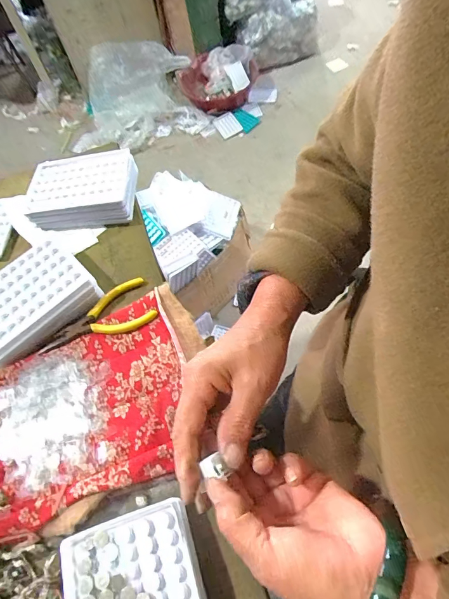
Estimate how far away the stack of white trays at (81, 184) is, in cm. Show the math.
Edges: (25, 200), (136, 184)
Physical size across the line of sight ~ 14.4 cm
Size in the image = sqrt((136 - 25)**2 + (200 - 184)**2) = 112 px
Focal length ~ 360 px
Distance = focal length * physical size / size in the image = 360 * 14.4 / 112 = 46.3 cm
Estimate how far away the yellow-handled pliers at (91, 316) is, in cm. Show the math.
Edges: (38, 353), (146, 282)
Physical size across the line of sight ~ 13.6 cm
Size in the image = sqrt((146 - 38)**2 + (353 - 282)**2) = 129 px
Distance = focal length * physical size / size in the image = 360 * 13.6 / 129 = 38.0 cm
